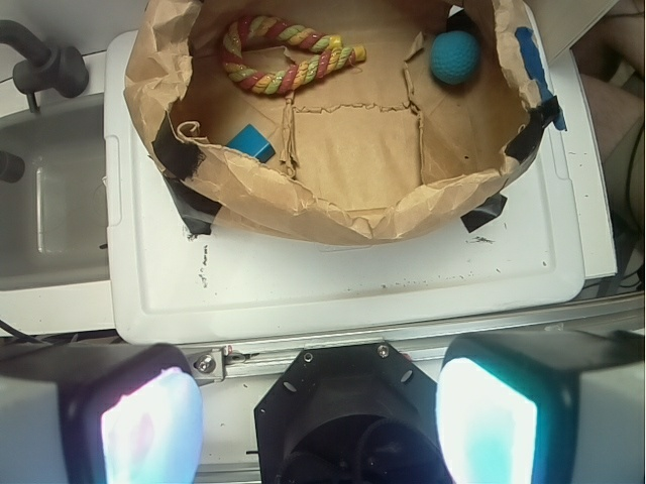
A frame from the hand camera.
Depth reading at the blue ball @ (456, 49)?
25.6 centimetres or so.
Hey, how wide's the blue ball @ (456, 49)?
3.8 centimetres or so.
